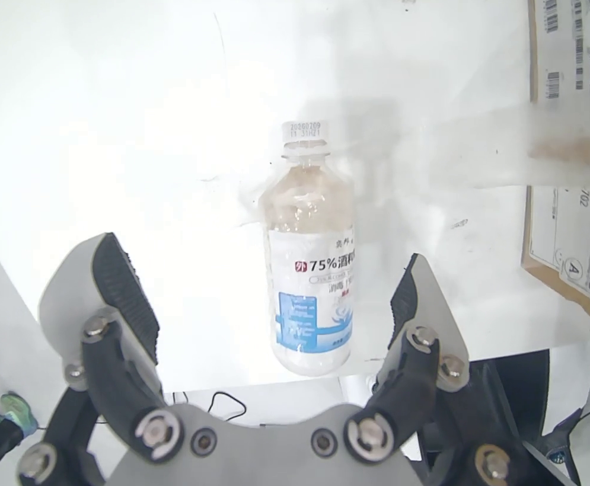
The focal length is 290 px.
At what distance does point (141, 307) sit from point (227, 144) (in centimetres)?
15.3

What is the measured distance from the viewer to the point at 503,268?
0.252 m

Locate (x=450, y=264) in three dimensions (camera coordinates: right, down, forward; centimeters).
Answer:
(13.2, 1.8, 25.1)

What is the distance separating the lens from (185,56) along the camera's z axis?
0.625ft

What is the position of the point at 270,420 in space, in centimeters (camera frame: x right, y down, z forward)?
(-10.0, 74.5, 116.2)

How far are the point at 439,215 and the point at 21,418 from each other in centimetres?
190.3

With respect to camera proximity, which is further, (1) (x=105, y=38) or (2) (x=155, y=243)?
(2) (x=155, y=243)

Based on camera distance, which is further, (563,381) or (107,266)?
(563,381)

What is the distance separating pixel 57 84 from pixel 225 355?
0.287m

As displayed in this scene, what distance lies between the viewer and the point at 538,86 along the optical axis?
0.190 metres

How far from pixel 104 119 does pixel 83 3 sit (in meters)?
0.080

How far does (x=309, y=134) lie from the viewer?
0.170m

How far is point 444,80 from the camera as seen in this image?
197mm

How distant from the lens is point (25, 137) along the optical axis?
0.209m

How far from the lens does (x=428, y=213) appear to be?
0.767 ft

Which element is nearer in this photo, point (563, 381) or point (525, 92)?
point (525, 92)

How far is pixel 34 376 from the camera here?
1.111 m

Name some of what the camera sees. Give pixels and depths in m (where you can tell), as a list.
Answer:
- white table [134, 105]: 0.202 m
- clear bottle [309, 283]
